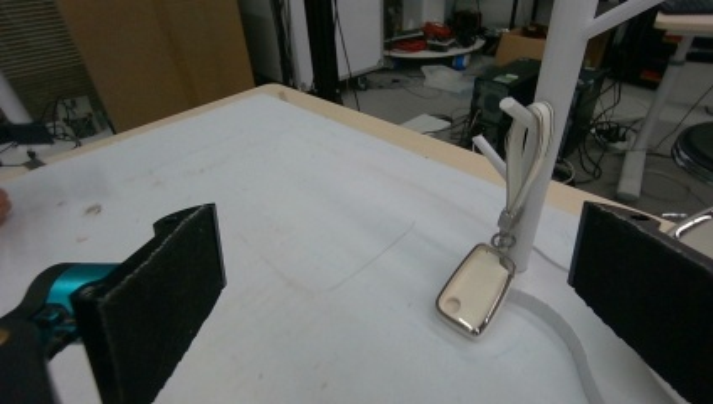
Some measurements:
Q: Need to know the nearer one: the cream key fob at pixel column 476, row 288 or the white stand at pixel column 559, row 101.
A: The white stand.
